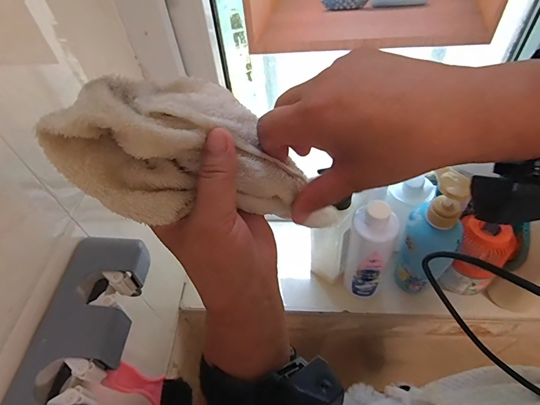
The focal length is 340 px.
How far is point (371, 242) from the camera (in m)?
0.449
